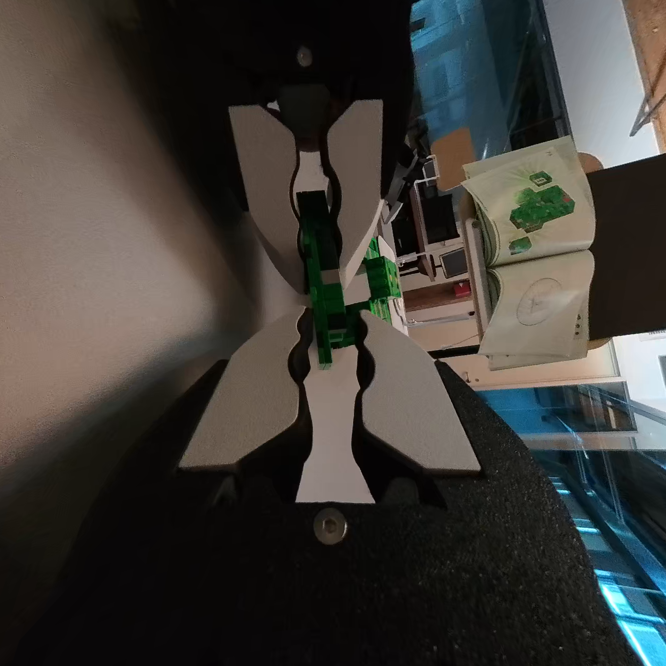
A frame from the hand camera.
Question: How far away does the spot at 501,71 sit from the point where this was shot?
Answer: I'd estimate 356.7 cm.

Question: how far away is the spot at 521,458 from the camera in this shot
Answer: Roughly 6.5 cm from the viewpoint.

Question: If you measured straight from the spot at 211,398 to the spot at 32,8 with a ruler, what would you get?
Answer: Around 13.6 cm, point to point.

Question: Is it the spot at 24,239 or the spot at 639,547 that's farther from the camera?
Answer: My answer is the spot at 639,547.

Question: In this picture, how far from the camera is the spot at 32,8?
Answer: It's about 8.8 cm away.

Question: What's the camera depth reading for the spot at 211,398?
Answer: The depth is 7.9 cm.

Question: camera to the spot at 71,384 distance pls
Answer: Around 8.2 cm.

